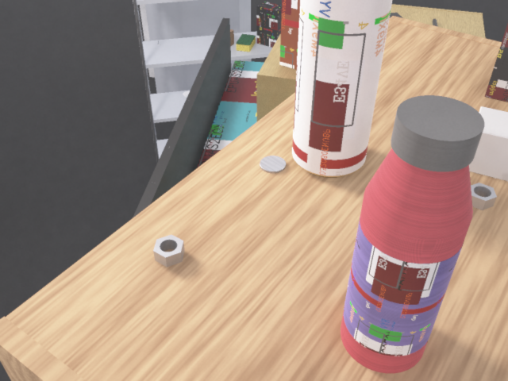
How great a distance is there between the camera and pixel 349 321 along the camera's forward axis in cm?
25.4

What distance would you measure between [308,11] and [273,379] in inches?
7.89

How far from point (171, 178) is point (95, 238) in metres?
1.089

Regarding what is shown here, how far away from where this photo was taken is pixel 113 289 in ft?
0.972

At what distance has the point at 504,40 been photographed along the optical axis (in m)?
0.422

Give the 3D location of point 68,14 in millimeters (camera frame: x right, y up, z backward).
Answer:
(-1277, 1211, -3666)

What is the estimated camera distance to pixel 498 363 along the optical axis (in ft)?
0.856

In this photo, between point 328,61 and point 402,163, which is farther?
point 328,61

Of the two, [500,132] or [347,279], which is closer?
[347,279]

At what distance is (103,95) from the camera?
9.280 feet

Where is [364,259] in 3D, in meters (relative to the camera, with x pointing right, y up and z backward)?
(0.046, -0.029, -0.223)

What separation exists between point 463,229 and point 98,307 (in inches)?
7.49

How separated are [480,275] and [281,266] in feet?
0.373

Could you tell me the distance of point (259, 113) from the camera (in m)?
0.738

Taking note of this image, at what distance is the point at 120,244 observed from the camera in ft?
1.058

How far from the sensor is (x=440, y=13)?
2.815ft

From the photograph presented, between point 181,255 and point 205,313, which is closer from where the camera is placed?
point 205,313

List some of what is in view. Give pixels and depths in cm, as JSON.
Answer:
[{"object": "bottle", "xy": [410, 232], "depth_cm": 19.8}, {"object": "coin", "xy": [272, 164], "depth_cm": 38.0}]
